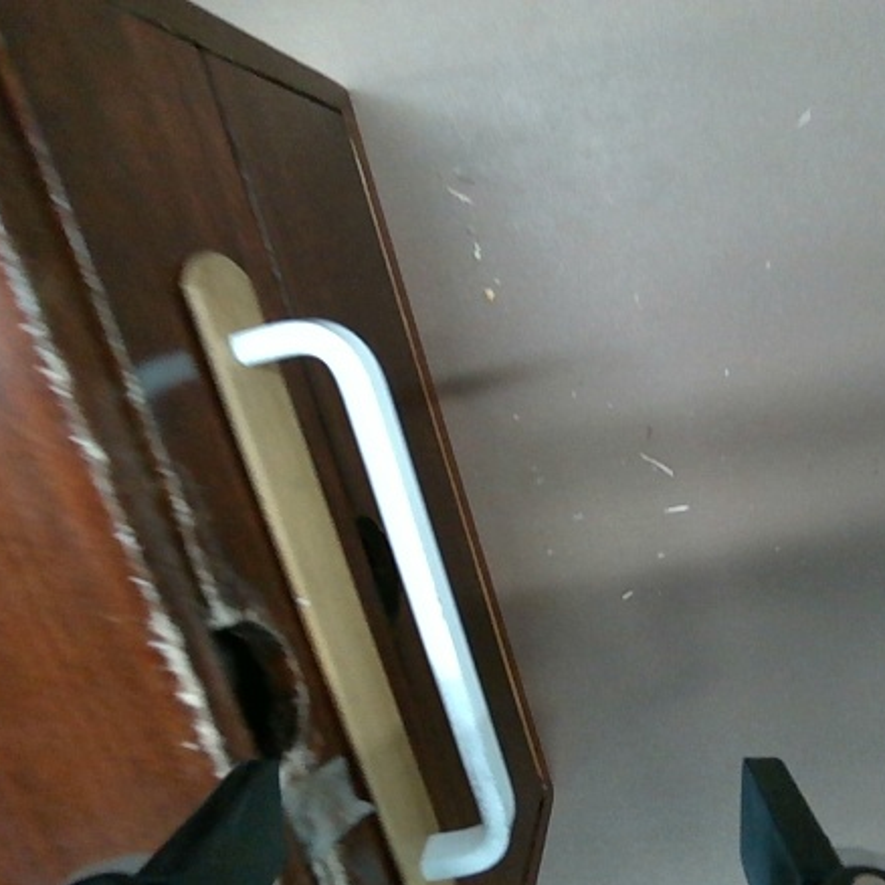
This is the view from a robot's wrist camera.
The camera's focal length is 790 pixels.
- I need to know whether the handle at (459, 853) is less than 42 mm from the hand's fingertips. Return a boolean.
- False
